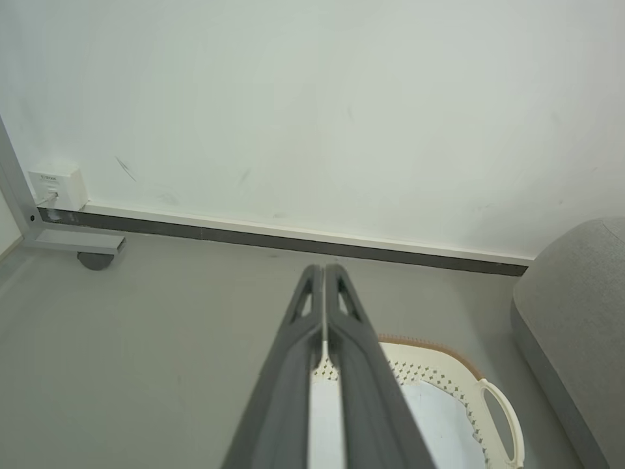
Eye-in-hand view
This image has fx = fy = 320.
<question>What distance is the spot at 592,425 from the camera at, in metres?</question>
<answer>0.440m</answer>
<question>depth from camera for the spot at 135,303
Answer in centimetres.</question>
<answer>63.6cm</answer>
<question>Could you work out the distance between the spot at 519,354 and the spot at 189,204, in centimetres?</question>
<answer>83.3cm</answer>
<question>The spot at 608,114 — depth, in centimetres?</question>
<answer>64.3cm</answer>
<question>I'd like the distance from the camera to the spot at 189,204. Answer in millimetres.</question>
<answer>773mm</answer>
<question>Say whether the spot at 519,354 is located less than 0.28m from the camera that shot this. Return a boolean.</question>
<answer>false</answer>
